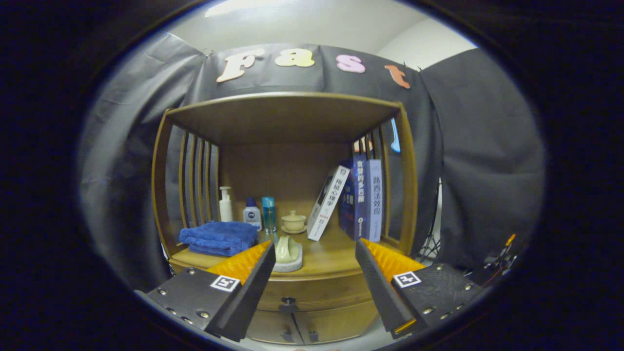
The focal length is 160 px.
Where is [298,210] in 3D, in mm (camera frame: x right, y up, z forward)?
(-64, -127, 598)

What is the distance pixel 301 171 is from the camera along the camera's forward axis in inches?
23.88

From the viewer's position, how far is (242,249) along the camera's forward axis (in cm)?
28.7

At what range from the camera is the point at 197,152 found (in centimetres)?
39.9

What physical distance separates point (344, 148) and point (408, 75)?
0.988 m

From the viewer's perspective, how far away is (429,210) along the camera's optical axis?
0.818m

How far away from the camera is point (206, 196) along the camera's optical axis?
43.7 cm

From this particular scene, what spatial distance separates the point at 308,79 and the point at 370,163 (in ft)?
2.049

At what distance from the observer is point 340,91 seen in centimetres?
67.8

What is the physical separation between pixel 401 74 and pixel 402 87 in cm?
19.1

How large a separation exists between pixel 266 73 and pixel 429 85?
1.169 m

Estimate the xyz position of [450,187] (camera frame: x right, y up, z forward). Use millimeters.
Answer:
(853, -44, 738)

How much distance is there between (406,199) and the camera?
0.297 meters

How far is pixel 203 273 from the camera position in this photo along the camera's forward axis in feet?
0.198

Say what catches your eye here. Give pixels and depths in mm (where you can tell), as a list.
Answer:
- slim clear blue bottle (268, 213)
- folded blue towel (219, 238): 282 mm
- wooden cabinet (292, 122): 400 mm
- white pump bottle (225, 204): 478 mm
- white dish (294, 229): 483 mm
- white book leaning (327, 209): 432 mm

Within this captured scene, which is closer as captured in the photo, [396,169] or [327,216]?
[327,216]

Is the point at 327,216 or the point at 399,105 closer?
the point at 399,105
